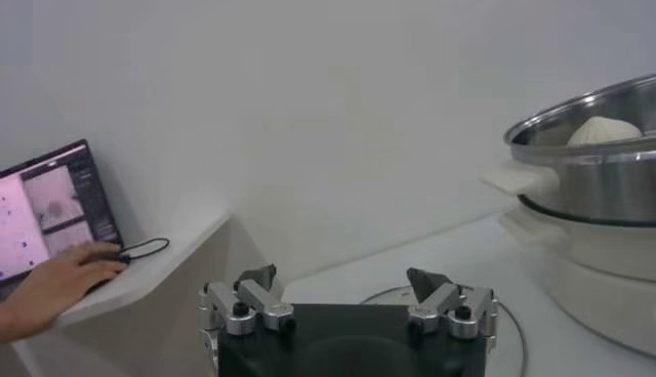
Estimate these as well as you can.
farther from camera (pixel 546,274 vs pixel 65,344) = pixel 65,344
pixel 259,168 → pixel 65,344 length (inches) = 28.5
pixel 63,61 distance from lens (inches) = 28.1
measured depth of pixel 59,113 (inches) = 29.2
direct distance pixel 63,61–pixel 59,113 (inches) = 4.3
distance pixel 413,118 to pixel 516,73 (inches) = 8.3
